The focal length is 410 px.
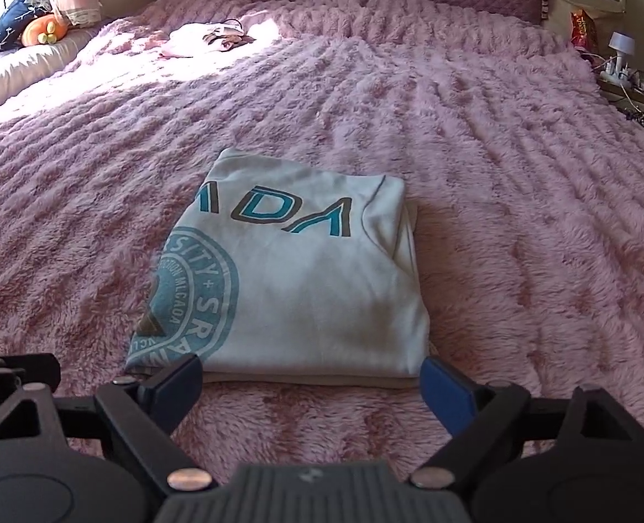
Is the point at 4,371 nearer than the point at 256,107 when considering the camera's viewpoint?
Yes

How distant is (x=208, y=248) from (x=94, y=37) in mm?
1582

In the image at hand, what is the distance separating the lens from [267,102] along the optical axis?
2.542 feet

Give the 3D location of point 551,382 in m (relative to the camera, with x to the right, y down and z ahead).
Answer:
(0.184, 0.096, 0.284)

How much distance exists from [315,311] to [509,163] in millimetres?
428

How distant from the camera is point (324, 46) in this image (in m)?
1.262

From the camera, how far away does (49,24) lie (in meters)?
1.198

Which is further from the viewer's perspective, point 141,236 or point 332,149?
point 332,149

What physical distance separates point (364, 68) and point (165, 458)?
117.5cm

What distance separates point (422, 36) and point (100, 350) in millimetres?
1545

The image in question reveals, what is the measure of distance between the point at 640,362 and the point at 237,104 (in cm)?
78.1

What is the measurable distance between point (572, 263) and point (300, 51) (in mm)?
1134

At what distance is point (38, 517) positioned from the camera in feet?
0.131

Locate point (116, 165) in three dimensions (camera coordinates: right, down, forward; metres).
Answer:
(-0.307, -0.144, 0.557)

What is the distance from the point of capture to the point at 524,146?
0.638m

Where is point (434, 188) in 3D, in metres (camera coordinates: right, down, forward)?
(0.143, -0.093, 0.509)

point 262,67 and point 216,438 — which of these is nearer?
point 216,438

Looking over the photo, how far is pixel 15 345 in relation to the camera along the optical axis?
1.005 feet

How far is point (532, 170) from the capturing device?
55.9 cm

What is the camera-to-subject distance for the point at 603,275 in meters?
0.373

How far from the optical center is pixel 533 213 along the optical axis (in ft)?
1.520

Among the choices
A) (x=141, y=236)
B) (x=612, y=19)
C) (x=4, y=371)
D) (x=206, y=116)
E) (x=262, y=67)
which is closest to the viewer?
(x=4, y=371)

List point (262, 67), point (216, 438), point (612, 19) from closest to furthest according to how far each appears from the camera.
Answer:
point (216, 438) < point (262, 67) < point (612, 19)
